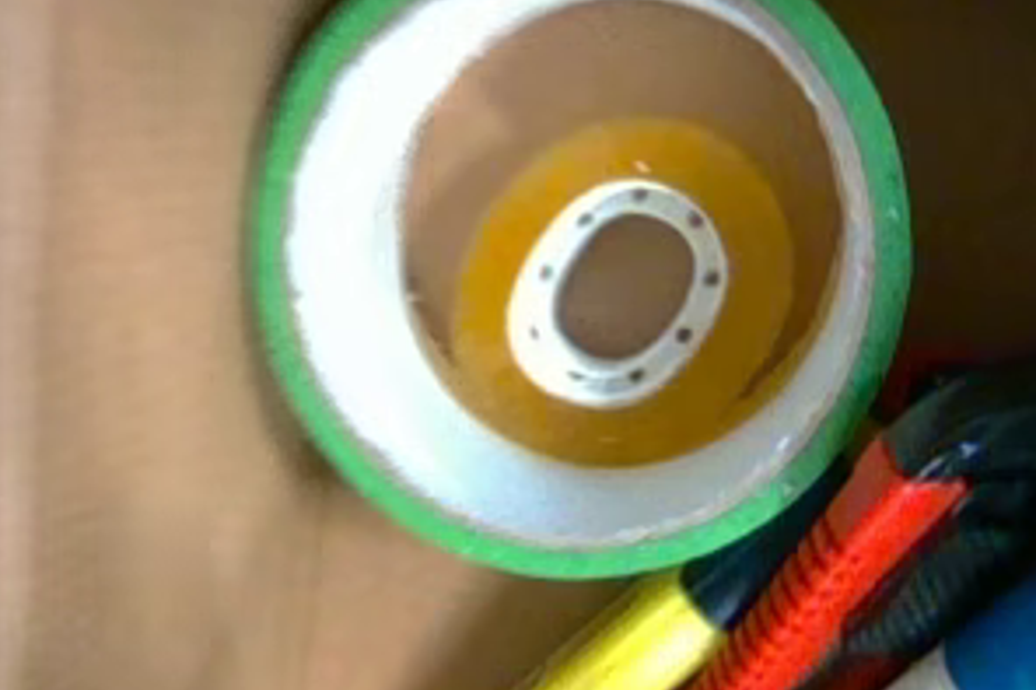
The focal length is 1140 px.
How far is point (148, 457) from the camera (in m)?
0.17
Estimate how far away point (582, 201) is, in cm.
19.4
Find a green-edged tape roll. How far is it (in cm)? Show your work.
Pixel: (547, 520)
Edges: (253, 241), (908, 241)
Apparent size = 908 - 253 = 655 px
True size ≈ 9.2 cm
Distance = focal length · true size / apparent size = 1140 · 9.2 / 655 = 16.0 cm
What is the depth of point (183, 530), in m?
0.18
